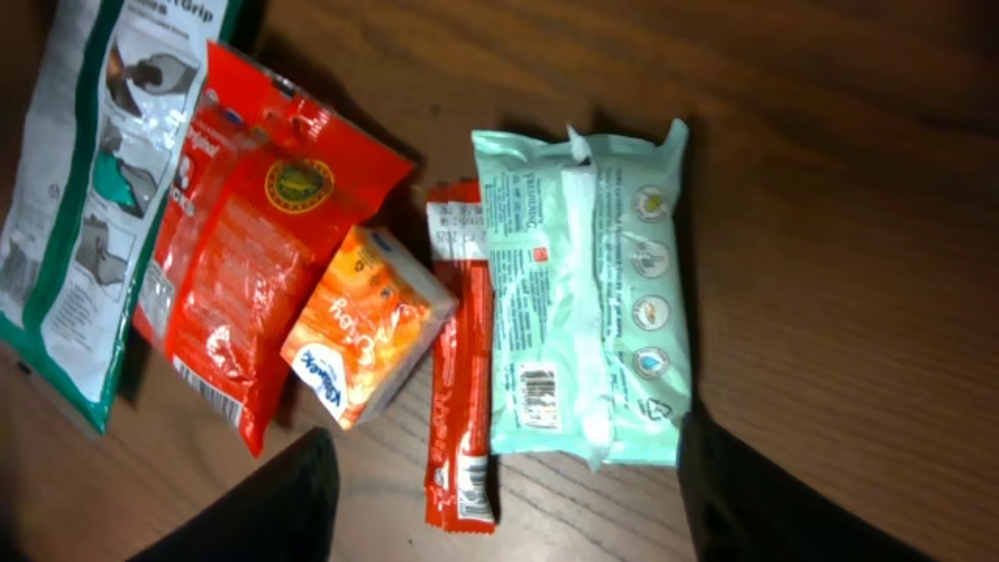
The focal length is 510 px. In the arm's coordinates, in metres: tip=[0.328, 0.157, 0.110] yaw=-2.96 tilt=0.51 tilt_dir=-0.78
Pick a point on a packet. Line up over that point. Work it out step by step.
Packet: at (590, 350)
Spot straight below the gripper: (578, 367)
Offset right in the image ≈ 0.004 m
Offset up in the image ≈ 0.007 m
Image right, in the arm's axes = (cos(yaw), sin(yaw)) = (cos(-2.96), sin(-2.96)) = (-0.984, -0.181)
Image up, in the arm's axes = (-sin(yaw), cos(yaw)) = (0.181, -0.984)
Move = offset right · image right + offset up · image up = 0.004 · (-0.984, -0.181) + 0.007 · (0.181, -0.984) = (-0.003, -0.008) m
New position = tip + move = (0.328, 0.157) + (-0.003, -0.008) = (0.325, 0.149) m
Length of the move = √((-0.003)² + (-0.008)²) = 0.009 m
Lined up before moving (within 0.02 m)? 0.009 < 0.02, so yes
